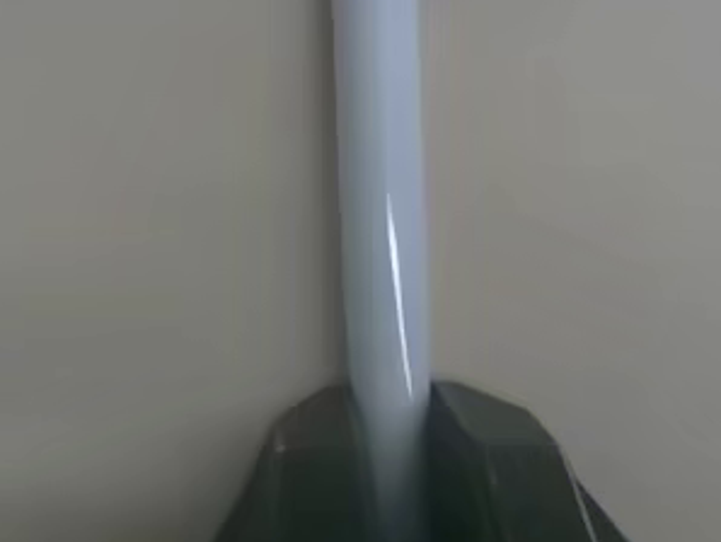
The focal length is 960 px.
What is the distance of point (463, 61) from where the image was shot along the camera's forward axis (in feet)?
0.350

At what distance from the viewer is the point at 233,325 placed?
102 mm

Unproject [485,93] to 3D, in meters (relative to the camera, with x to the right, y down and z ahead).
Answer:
(0.013, -0.019, 0.106)

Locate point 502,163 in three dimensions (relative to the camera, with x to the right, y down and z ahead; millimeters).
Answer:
(15, -12, 106)

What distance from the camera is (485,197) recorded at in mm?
105

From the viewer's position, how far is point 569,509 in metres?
0.069

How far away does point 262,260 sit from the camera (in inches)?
4.04

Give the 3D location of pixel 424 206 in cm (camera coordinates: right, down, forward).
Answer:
(0.6, -0.6, 9.7)

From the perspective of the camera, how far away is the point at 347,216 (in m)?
0.096

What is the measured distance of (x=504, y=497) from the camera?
70 millimetres

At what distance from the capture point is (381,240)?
0.305 feet

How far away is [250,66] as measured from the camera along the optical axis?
0.346ft
